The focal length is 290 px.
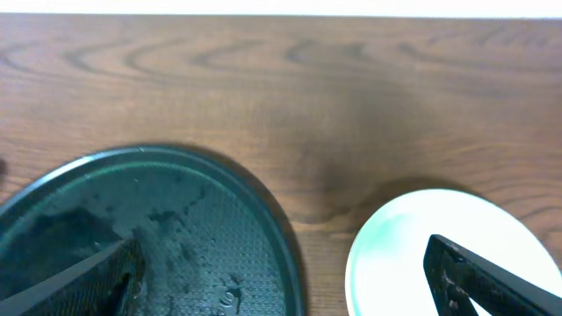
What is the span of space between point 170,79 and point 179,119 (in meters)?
0.081

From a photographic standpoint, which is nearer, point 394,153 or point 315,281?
point 315,281

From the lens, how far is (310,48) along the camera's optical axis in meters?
0.469

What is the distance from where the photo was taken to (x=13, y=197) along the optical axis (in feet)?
1.087

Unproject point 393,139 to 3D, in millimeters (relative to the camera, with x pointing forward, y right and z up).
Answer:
(387, 157, 24)

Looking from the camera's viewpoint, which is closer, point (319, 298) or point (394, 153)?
point (319, 298)

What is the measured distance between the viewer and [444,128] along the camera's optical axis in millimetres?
391

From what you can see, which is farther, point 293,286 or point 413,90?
point 413,90

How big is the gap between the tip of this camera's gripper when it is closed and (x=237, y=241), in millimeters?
237

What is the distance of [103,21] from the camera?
0.505 meters

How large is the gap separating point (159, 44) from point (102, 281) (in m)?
0.491

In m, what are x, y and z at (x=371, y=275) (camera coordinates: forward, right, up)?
(0.299, 0.098, -0.125)

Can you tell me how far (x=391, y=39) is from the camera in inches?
18.61

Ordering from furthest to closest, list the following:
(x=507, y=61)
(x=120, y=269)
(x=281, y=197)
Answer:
(x=507, y=61), (x=281, y=197), (x=120, y=269)

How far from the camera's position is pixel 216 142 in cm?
39.6

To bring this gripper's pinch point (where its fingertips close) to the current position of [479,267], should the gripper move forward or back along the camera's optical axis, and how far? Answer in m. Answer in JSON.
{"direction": "back", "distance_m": 0.024}

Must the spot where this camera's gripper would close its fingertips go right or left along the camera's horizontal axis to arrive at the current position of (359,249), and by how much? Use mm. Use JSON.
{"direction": "right", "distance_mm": 86}

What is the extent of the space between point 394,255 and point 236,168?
215mm

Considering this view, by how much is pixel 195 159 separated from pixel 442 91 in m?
0.366

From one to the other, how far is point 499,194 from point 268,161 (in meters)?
0.288

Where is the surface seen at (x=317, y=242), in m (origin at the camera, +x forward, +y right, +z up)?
(0.329, 0.045, -0.099)

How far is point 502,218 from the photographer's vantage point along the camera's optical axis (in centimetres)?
30.6

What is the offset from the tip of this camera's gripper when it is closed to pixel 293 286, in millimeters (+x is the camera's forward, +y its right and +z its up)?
(199, 16, -99)

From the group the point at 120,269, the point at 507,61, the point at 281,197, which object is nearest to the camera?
the point at 120,269

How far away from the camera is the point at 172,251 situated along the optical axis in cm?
31.5

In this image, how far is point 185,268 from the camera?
0.308 metres

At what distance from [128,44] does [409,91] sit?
46.6 cm
